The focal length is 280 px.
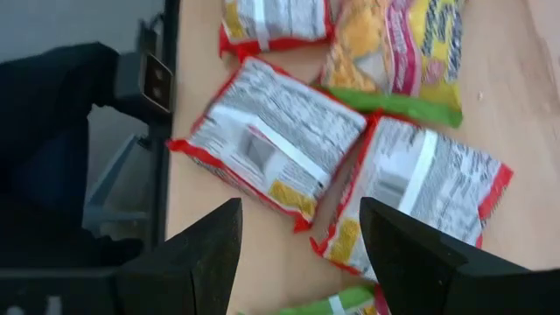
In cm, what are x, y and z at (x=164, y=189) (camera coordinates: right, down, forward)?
(-10.5, 2.8, 26.1)

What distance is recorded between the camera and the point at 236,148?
0.215 meters

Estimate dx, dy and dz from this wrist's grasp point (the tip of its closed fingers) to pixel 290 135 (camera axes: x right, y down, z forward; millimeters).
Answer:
(0, -37, 109)

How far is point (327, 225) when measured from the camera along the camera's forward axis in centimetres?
23.2

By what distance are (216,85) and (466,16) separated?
242 millimetres

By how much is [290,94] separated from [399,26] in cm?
9.6

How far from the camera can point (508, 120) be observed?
232mm

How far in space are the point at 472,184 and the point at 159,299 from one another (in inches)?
8.54

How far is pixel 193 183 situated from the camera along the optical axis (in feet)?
0.848

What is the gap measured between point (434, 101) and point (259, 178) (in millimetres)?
144

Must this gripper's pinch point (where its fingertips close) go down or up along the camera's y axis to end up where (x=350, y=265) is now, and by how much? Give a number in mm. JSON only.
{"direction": "down", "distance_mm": 54}

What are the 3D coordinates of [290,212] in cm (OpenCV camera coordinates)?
(1.0, 4.0, 21.3)

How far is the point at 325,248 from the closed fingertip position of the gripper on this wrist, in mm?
107

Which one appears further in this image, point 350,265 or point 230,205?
point 350,265

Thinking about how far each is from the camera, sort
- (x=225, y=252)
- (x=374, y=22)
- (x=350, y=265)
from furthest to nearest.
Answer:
(x=374, y=22)
(x=350, y=265)
(x=225, y=252)

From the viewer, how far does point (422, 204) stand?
0.626ft

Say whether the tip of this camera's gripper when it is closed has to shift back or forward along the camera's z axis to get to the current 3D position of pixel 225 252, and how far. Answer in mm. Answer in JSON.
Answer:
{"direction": "back", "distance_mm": 29}

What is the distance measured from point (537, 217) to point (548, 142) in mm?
61

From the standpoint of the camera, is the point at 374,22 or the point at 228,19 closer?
the point at 374,22

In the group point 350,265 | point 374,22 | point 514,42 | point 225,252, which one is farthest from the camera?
point 514,42

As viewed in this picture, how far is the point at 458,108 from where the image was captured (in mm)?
207

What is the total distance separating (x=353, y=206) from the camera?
198 mm

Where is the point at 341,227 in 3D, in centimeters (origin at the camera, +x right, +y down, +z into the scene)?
(4.5, 4.8, 19.8)

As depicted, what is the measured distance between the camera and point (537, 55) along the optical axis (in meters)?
0.241

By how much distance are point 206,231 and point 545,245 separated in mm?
258

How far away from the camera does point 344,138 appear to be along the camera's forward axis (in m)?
0.218
